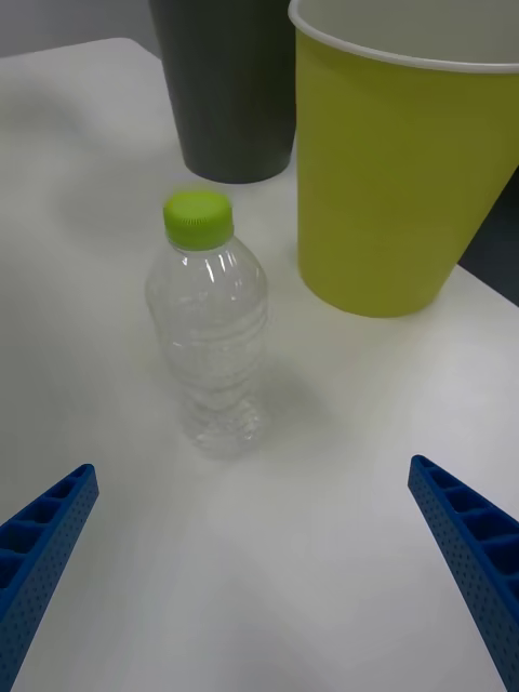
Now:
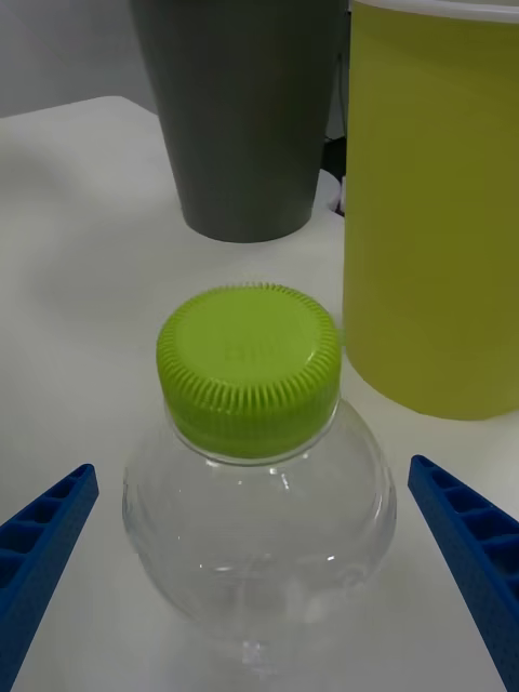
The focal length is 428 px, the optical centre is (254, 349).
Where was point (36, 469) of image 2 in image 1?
[72, 335]
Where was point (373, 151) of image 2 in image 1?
[307, 120]
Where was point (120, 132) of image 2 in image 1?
[128, 76]
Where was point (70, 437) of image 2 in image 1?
[95, 316]
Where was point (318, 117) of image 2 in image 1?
[293, 81]
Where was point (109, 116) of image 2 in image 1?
[117, 58]
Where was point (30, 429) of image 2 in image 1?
[66, 311]
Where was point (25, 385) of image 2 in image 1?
[60, 281]
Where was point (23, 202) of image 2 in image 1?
[45, 139]
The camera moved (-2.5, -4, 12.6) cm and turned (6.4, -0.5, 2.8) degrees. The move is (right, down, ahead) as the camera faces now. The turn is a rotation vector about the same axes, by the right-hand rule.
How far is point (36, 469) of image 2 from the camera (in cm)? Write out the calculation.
Same point in image 1: (72, 335)
Lens distortion: small
Corrected for the turn = (72, 335) rotated by (-6.4, 0.5, -2.8) degrees = (76, 392)
Shift in y = 392 - 469 = -77 px
Pixels from centre = 392 - 349 = 43 px
Depth = (focal length * move down - pixels from centre * move ahead) / shift = (428 * (-4) - 43 * 12.6) / (-77) = (-1712 - 541.8) / (-77) = -2253.8 / (-77) = 29.3 cm
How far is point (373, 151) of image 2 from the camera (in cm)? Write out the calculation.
Same point in image 1: (307, 120)
Lens distortion: small
Corrected for the turn = (307, 120) rotated by (-6.4, 0.5, -2.8) degrees = (298, 176)
Shift in x = 298 - 373 = -75 px
Pixels from centre = 298 - 254 = 44 px
Depth = (focal length * move right - pixels from centre * move ahead) / shift = (428 * (-2.5) - 44 * 12.6) / (-75) = (-1070 - 554.4) / (-75) = -1624.4 / (-75) = 21.7 cm
